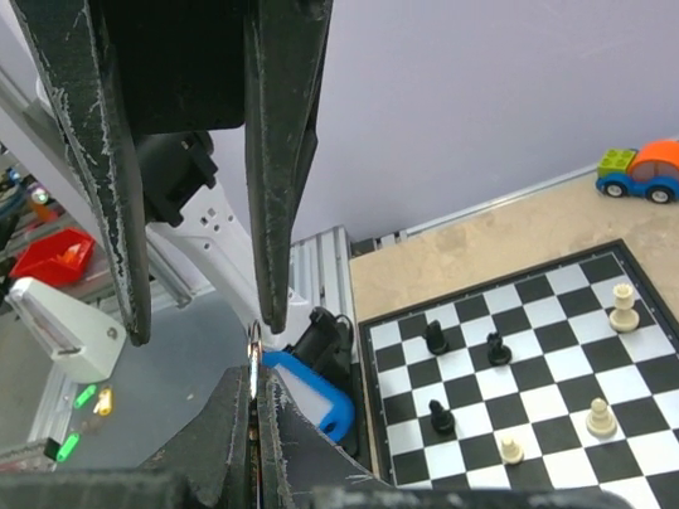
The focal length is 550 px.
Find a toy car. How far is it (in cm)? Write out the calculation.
Position in the image: (650, 168)
Opposite edges: (645, 197), (651, 143)
Size in pixels = sqrt((651 - 645)^2 + (197 - 143)^2) = 54 px
True size ≈ 6.2 cm
Distance = focal length * true size / size in pixels = 550 * 6.2 / 54 = 63.1 cm
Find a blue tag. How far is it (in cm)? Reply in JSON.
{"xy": [308, 392], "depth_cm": 59.7}
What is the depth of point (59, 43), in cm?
12.0
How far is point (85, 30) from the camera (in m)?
0.120
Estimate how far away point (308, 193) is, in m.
0.852
